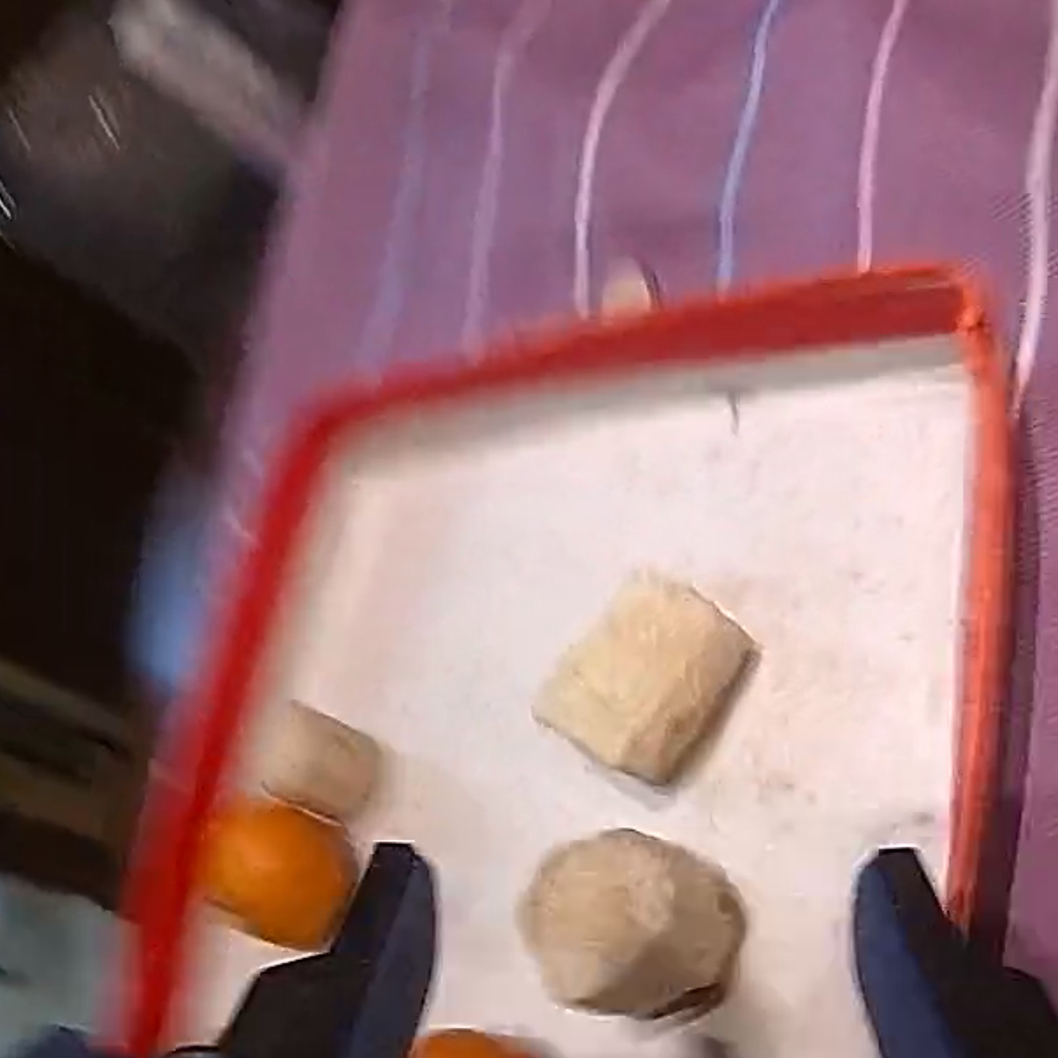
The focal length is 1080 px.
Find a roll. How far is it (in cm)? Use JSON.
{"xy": [633, 927], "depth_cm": 16.7}
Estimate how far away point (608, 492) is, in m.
0.253
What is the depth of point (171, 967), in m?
0.251
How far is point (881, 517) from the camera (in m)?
0.206
